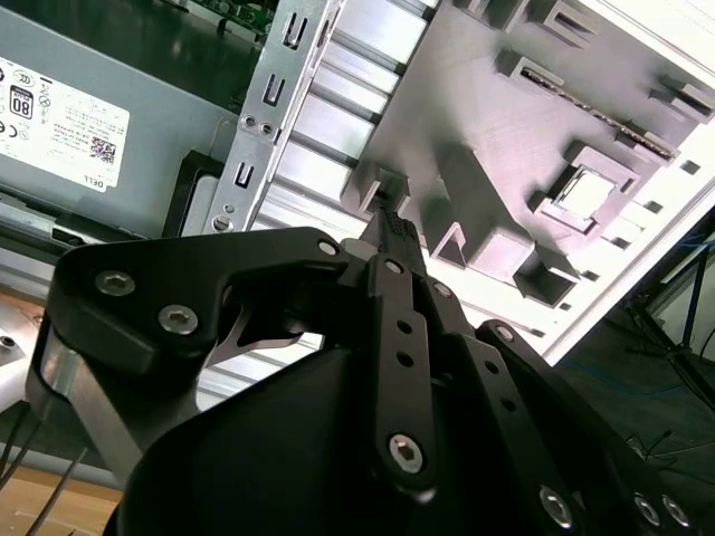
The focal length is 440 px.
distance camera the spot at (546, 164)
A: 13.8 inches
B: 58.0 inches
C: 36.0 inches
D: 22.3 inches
A
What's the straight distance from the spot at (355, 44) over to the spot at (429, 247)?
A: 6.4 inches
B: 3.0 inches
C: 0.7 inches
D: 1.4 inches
A
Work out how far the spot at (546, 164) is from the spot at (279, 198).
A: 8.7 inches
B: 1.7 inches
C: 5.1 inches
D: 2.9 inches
A
